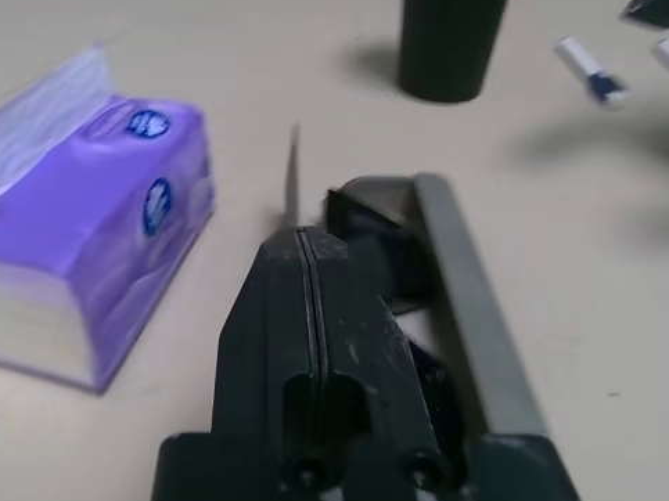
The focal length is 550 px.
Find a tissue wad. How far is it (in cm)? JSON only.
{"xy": [45, 287], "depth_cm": 18.0}
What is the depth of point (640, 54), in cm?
46.0
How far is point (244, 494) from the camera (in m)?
0.060
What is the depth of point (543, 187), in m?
0.312
